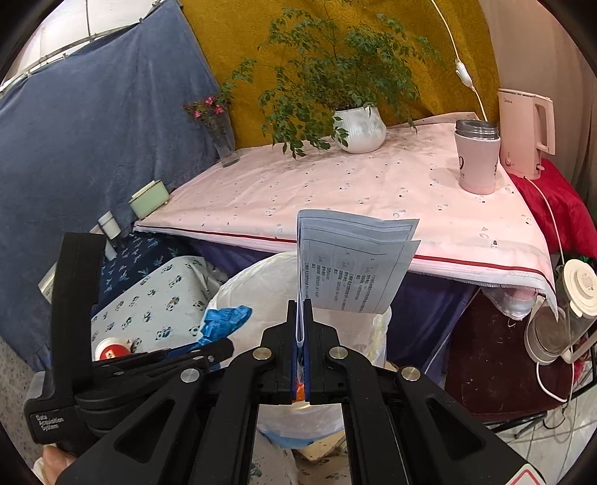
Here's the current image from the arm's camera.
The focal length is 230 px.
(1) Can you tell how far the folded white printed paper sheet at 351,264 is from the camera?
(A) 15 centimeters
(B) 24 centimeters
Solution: (A)
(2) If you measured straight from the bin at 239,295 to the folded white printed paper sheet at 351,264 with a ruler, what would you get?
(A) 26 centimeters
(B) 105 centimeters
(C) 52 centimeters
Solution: (A)
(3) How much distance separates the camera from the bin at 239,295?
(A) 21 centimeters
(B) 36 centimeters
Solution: (B)
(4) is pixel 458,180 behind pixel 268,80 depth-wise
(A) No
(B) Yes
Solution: (A)
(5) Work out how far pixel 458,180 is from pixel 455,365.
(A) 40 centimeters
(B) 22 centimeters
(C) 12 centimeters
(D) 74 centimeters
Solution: (A)
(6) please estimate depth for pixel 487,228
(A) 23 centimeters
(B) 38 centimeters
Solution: (A)
